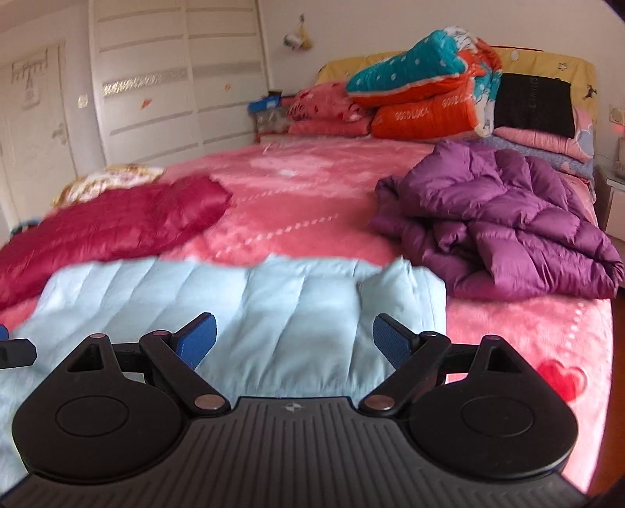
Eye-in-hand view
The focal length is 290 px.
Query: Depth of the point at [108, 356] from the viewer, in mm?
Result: 68 mm
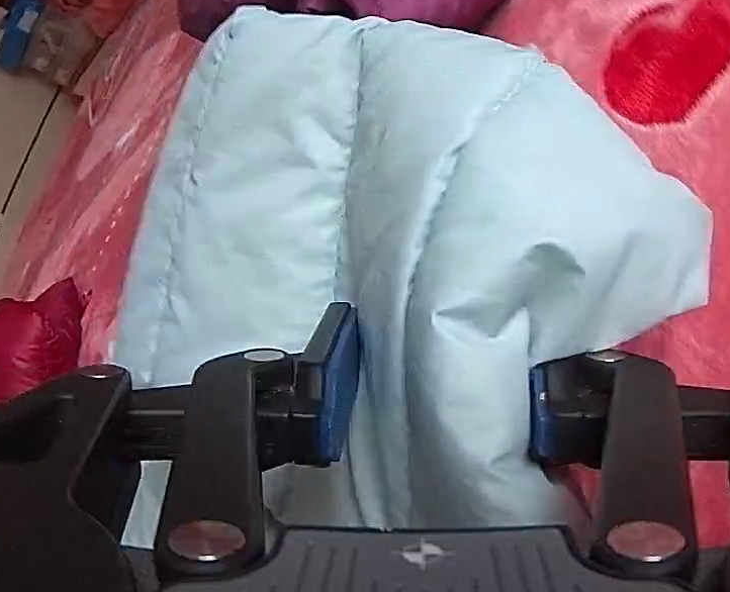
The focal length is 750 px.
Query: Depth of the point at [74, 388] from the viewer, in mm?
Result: 90 mm
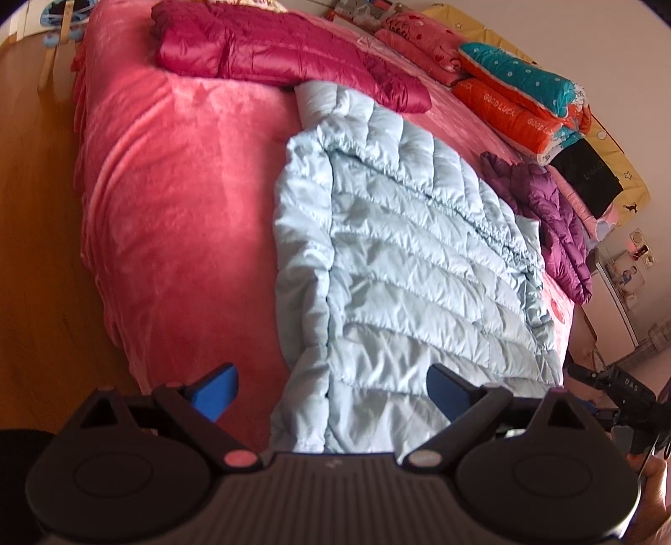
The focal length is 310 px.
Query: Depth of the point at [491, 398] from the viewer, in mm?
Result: 83 mm
